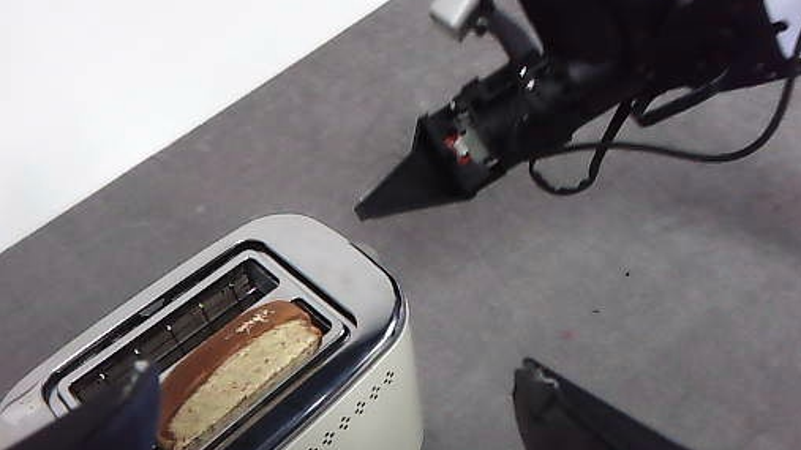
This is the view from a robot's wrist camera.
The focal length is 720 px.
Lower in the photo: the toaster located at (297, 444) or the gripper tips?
the toaster located at (297, 444)
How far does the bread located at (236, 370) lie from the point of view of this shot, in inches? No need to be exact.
15
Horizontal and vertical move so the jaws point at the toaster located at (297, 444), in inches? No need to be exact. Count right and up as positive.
-1, -7
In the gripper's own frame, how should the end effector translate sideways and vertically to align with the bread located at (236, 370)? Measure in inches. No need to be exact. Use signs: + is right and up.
-2, -5
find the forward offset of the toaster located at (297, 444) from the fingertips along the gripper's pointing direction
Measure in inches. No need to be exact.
9
